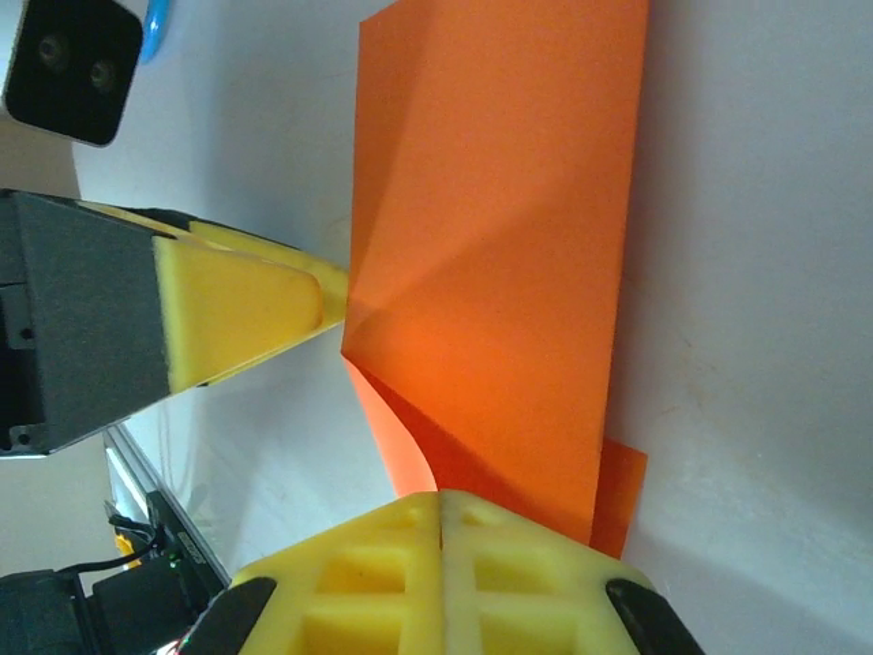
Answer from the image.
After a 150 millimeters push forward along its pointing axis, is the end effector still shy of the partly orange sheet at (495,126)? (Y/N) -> N
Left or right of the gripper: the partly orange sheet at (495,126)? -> Right
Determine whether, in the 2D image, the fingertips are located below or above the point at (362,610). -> Above
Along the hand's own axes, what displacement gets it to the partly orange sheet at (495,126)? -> 13 millimeters to the right, then 58 millimeters up, then 64 millimeters forward
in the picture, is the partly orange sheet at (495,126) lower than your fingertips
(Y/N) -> N
